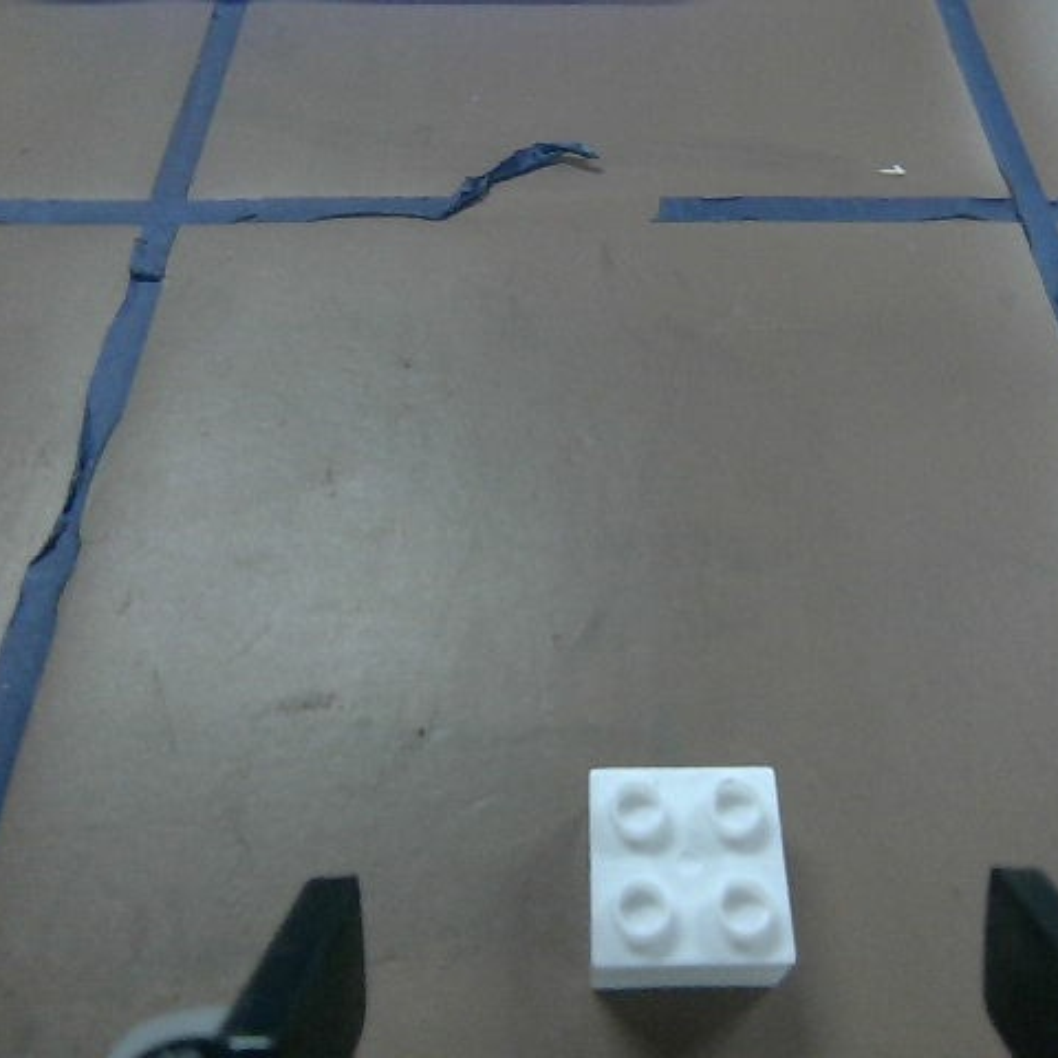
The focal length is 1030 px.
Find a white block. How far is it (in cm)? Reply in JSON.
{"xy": [688, 887], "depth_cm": 16.1}
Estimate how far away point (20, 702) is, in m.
0.200
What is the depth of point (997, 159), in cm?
29.7
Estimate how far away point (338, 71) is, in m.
0.317
